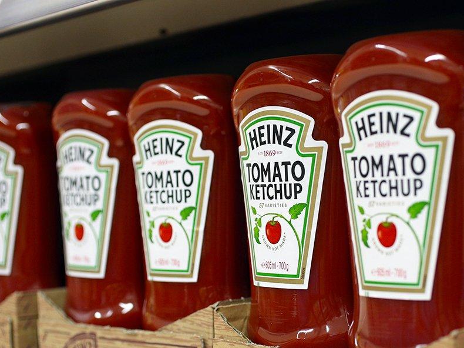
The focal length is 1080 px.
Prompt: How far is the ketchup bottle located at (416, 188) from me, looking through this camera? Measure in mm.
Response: 590 millimeters

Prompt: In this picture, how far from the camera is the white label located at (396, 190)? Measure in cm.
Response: 59.5 centimeters

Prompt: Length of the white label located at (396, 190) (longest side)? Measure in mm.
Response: 114 millimeters

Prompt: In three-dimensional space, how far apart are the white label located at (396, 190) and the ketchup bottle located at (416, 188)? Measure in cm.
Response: 1.2 centimeters

